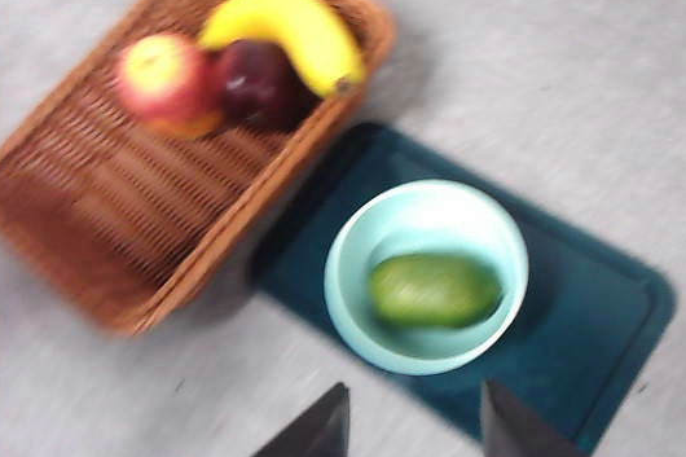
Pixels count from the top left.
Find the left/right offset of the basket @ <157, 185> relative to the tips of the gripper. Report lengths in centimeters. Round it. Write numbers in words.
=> Left: twenty centimetres
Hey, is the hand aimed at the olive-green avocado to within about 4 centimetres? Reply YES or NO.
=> NO
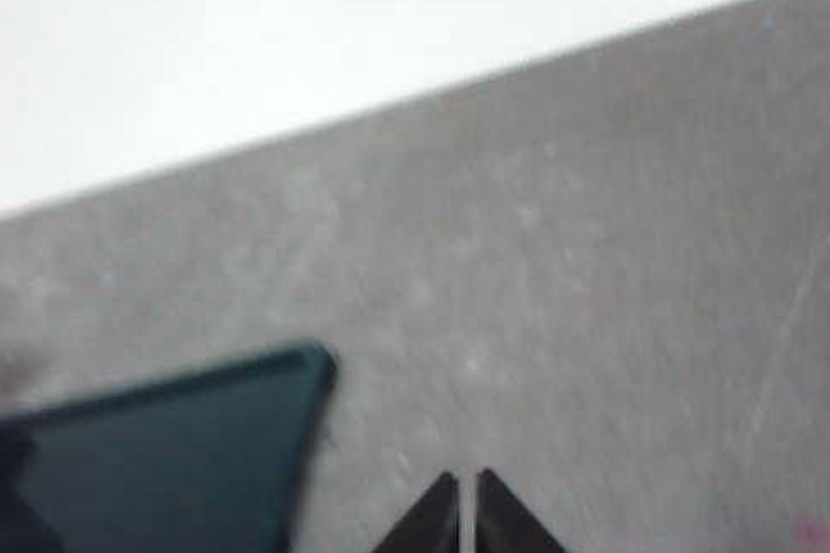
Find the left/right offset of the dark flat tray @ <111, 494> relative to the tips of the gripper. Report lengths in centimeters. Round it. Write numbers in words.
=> Left: seventeen centimetres
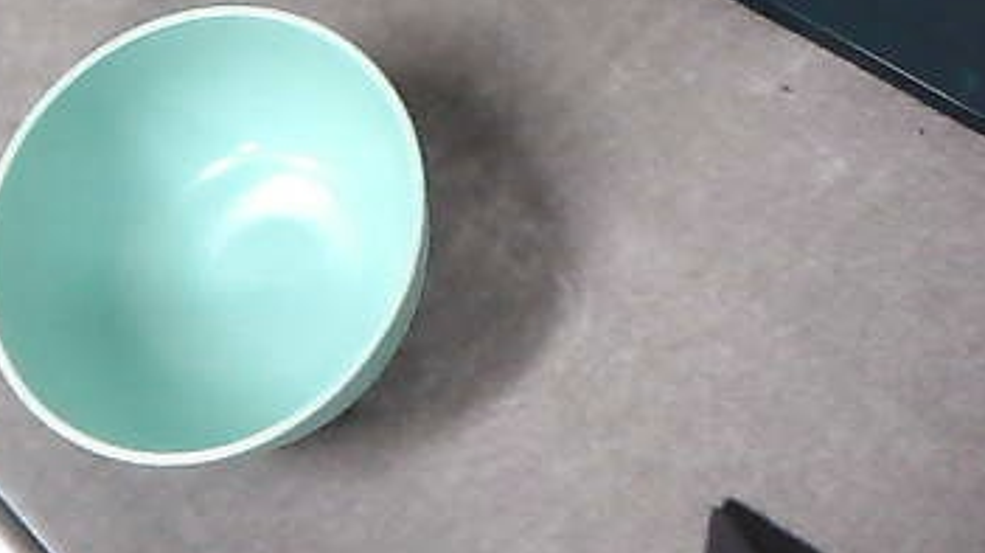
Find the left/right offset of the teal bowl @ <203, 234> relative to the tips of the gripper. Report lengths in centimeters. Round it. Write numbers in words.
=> Left: four centimetres
